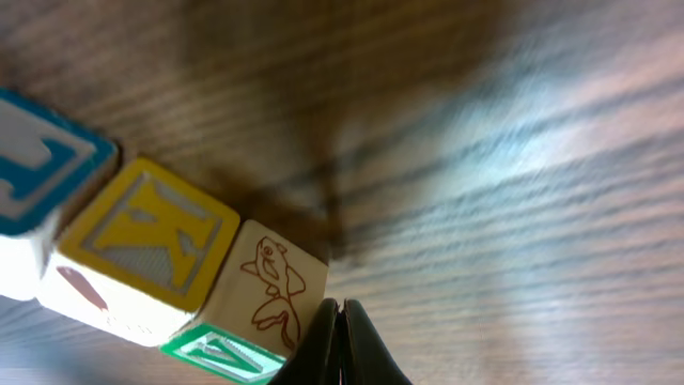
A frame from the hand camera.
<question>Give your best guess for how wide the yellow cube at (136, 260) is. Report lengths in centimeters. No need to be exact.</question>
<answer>~3 centimeters</answer>
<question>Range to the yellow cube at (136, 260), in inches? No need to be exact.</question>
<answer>~3 inches</answer>
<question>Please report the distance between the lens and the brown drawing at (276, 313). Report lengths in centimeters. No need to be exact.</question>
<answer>~9 centimeters</answer>
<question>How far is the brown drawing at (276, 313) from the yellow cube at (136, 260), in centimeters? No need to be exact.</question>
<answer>~4 centimeters</answer>
